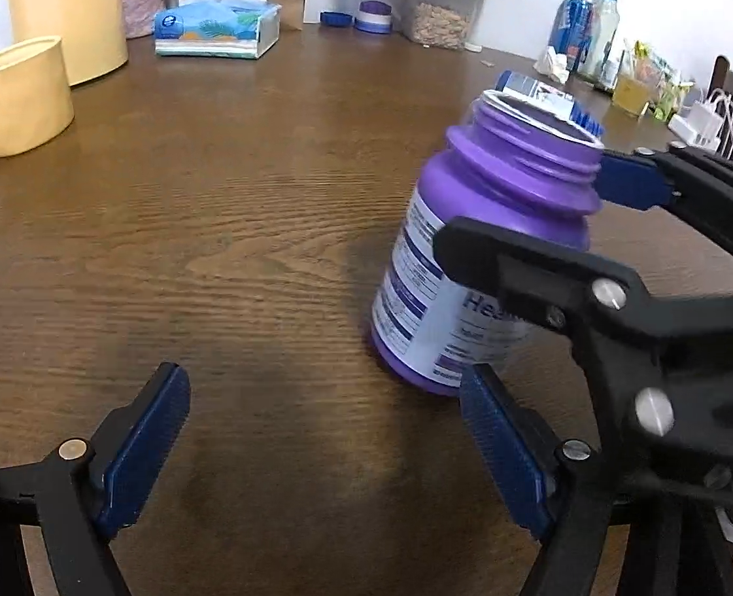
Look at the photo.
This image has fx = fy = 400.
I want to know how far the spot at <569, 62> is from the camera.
62.9cm.

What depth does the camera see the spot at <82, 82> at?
30.6cm.

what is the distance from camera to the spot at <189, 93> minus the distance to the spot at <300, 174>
6.2cm.

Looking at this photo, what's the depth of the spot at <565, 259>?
8.2cm.

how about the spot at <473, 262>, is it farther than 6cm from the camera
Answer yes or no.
Yes.

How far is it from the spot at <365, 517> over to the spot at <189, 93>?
35.2cm.

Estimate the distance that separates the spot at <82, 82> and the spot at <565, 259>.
46.9cm.

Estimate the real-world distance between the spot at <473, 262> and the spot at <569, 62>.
79.4cm.

